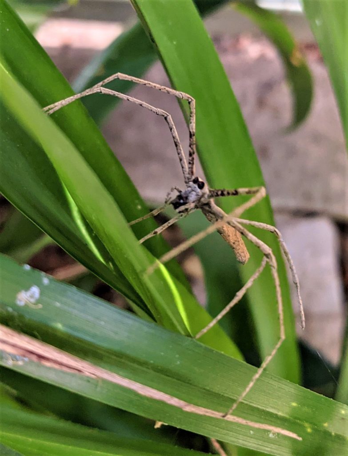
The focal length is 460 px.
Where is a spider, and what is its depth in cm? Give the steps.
Position in the image: (210, 209)
Endpoints: (117, 73), (283, 338)
Size in pixels = √((283 - 117)² + (338 - 73)²) = 313 px
Actual size ≈ 6.2 cm
Depth = focal length × actual size / size in pixels = 460 × 6.2 / 313 = 9.1 cm
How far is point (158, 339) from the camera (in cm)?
6.9
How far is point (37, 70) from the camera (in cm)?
7.1
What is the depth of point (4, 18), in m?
0.068
